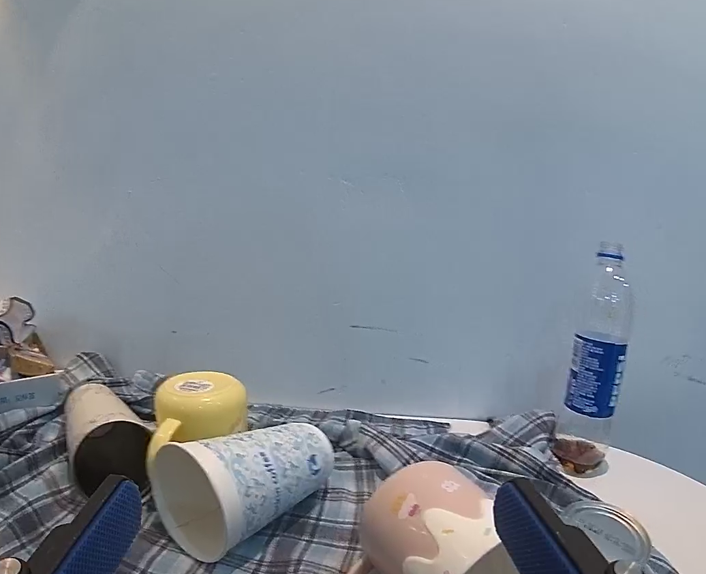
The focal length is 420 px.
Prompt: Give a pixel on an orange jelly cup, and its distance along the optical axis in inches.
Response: not visible

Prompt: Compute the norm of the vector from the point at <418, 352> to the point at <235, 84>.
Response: approx. 16.5 inches

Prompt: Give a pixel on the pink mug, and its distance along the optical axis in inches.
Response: <437, 551>, 6.9 inches

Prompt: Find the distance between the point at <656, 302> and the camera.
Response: approx. 18.8 inches

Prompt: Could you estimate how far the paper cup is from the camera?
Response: approx. 9.5 inches

